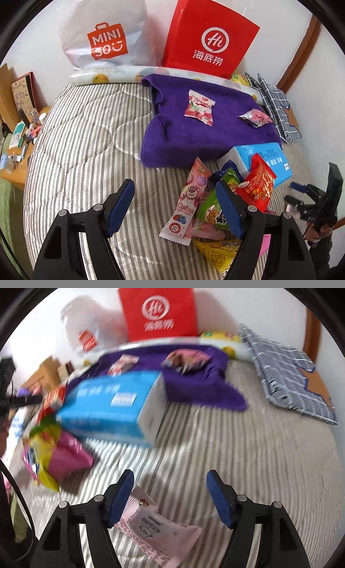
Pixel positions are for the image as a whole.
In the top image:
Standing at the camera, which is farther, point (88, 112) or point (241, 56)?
point (241, 56)

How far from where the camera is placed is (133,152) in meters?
0.202

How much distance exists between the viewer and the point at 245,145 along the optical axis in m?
0.190

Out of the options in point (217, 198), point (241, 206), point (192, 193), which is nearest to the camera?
point (241, 206)

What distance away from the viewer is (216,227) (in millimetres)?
137

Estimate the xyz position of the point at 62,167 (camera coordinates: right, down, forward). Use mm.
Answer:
(-177, 33, 151)

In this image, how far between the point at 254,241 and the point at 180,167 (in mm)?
166

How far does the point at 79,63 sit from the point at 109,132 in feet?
0.739

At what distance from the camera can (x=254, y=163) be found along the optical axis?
0.481 ft

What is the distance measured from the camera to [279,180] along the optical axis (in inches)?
6.83

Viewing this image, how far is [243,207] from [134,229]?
135 mm

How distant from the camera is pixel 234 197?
83 millimetres

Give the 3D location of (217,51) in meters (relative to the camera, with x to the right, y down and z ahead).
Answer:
(0.125, -0.280, 0.304)

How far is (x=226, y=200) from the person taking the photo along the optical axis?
86 mm

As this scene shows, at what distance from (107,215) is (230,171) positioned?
13.7 cm

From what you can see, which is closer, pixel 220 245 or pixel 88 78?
pixel 220 245

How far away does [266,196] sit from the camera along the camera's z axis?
0.119 metres
